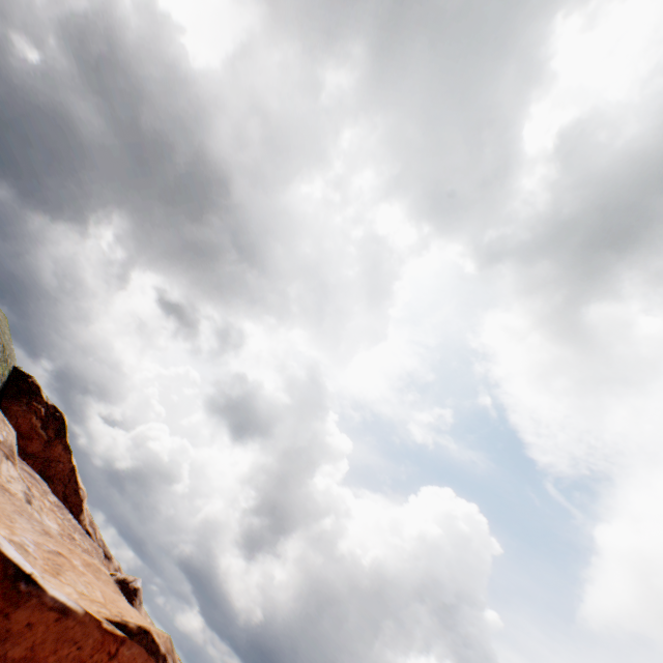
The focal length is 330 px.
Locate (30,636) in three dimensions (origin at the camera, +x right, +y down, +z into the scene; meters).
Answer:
(-7.67, 7.77, 8.45)

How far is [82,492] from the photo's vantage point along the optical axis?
157 feet

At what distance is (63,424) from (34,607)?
1987 inches

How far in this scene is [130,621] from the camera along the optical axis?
1099 cm

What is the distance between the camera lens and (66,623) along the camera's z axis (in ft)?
29.9

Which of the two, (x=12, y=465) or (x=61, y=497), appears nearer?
(x=12, y=465)

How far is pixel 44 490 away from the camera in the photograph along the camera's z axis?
1280 inches

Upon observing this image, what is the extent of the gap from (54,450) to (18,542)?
150 feet

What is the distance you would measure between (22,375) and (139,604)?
40338 mm

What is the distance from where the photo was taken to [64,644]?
9039 millimetres

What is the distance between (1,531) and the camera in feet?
34.2

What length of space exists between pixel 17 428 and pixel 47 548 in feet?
148

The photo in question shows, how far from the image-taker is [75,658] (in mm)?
9266

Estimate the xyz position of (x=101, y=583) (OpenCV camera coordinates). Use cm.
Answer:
(-936, 1025, 1347)

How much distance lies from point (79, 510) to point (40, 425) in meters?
13.2

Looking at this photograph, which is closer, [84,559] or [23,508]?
[84,559]

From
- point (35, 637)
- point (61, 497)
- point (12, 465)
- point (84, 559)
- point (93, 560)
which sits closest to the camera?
point (35, 637)

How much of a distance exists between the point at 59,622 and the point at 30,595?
1.18 metres

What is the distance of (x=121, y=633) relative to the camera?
10.4m

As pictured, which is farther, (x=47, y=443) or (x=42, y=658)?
(x=47, y=443)

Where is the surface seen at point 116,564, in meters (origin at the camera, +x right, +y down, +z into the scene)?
(-34.85, 37.71, 53.75)

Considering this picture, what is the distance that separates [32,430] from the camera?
45125 millimetres

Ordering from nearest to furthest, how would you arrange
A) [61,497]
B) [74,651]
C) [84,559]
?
[74,651] < [84,559] < [61,497]
